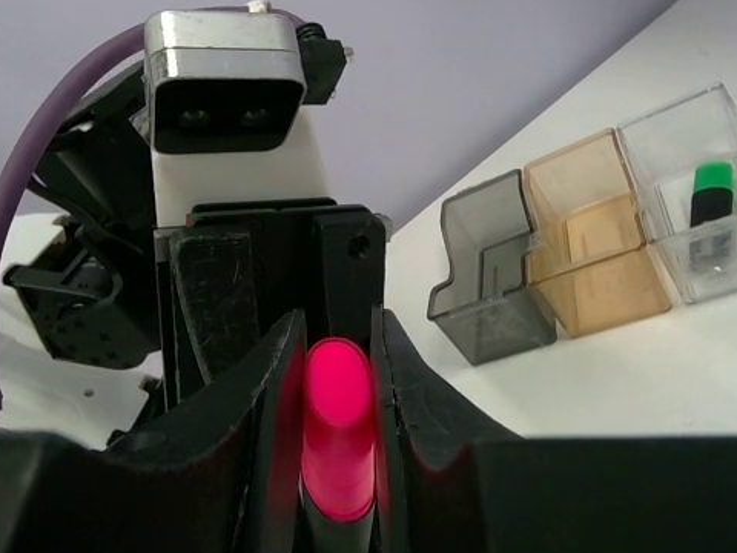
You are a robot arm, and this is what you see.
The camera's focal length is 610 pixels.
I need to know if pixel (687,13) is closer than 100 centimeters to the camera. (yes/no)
yes

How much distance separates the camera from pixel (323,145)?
67.5 centimeters

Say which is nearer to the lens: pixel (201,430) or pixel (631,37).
pixel (201,430)

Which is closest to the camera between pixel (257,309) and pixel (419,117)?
pixel (257,309)

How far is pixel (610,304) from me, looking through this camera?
41.4 centimeters

